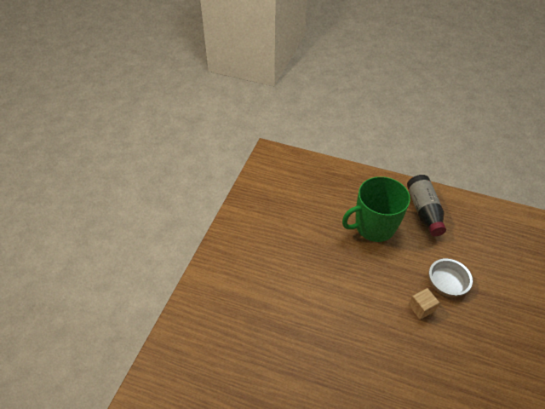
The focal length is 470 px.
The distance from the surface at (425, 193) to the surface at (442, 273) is 16.4 centimeters.
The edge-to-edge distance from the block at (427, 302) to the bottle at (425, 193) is 13.0 centimeters.
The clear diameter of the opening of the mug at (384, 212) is 9.1 centimeters.
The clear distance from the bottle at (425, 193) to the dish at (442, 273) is 5.8 centimeters.
